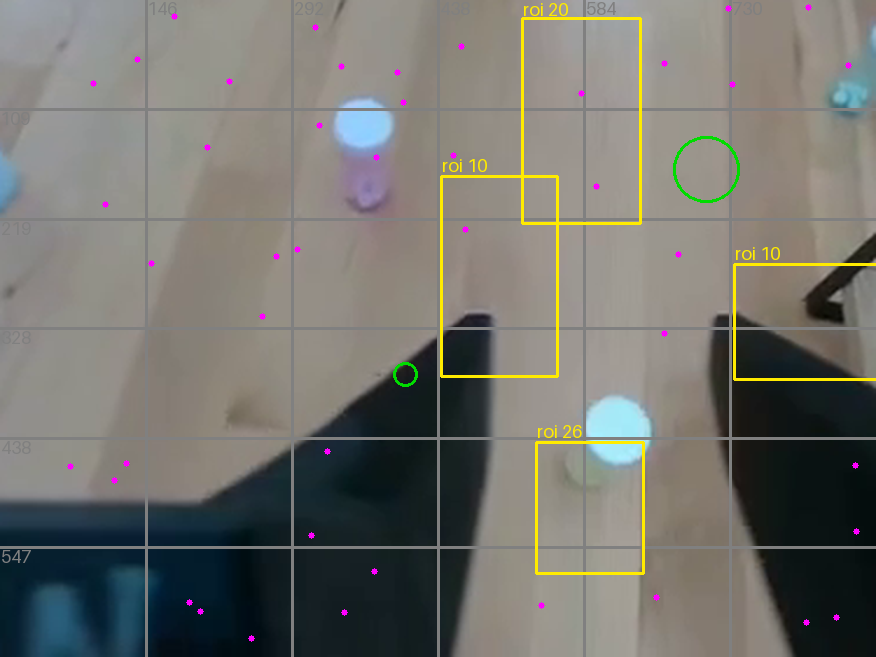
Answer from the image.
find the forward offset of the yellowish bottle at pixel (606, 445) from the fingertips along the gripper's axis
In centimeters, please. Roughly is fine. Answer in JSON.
{"estimate_cm": 15}
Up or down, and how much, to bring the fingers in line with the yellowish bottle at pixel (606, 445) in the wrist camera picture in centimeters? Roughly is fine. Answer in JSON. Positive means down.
{"down_cm": 12}
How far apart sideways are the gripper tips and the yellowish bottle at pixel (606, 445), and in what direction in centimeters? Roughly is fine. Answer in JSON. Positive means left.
{"left_cm": -2}
